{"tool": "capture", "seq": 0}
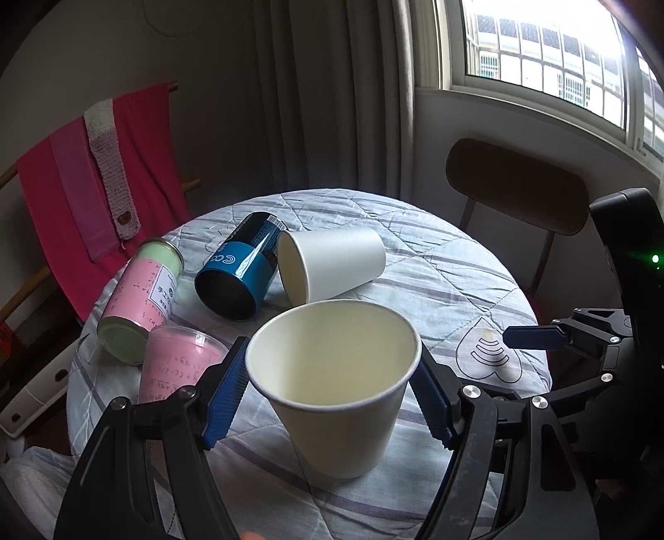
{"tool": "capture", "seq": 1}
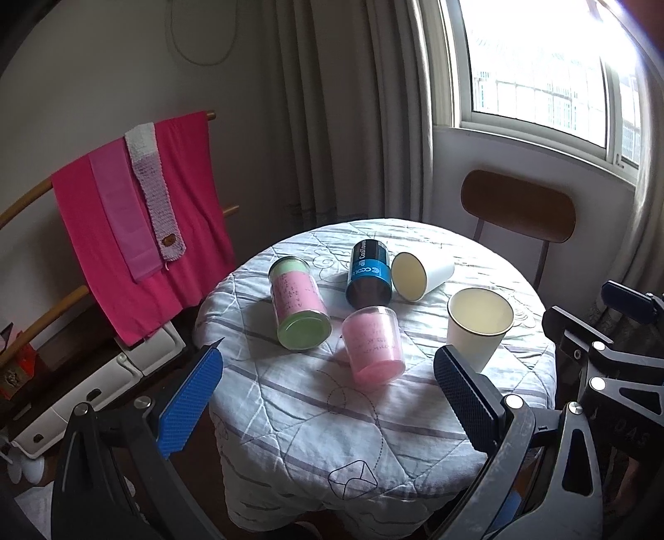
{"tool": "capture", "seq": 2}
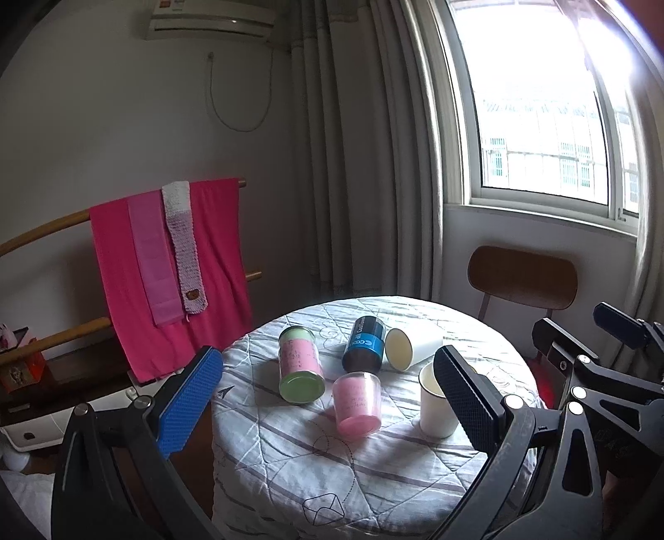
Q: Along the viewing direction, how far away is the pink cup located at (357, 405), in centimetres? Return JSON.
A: {"result_cm": 27}
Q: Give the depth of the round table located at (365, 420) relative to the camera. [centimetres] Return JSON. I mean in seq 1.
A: {"result_cm": 23}
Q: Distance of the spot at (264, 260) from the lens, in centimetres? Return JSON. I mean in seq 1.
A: {"result_cm": 51}
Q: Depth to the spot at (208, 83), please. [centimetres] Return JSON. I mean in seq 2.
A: {"result_cm": 109}
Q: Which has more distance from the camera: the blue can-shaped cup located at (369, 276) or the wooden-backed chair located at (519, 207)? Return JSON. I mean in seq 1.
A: {"result": "wooden-backed chair"}
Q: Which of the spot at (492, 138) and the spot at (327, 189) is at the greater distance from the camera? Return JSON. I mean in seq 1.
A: {"result": "spot at (327, 189)"}
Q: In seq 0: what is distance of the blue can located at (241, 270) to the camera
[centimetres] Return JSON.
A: {"result_cm": 21}
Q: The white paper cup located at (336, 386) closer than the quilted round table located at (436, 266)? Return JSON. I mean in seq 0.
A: {"result": true}
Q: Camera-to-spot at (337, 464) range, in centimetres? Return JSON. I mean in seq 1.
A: {"result_cm": 19}
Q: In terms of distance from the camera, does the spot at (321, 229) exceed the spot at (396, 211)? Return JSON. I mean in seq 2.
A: {"result": true}
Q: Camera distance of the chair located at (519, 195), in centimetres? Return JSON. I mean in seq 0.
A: {"result_cm": 52}
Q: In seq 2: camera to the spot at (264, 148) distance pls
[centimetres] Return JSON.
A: {"result_cm": 142}
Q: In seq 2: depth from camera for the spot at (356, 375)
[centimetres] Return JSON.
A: {"result_cm": 31}
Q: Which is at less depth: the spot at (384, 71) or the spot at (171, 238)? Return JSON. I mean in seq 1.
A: {"result": "spot at (384, 71)"}
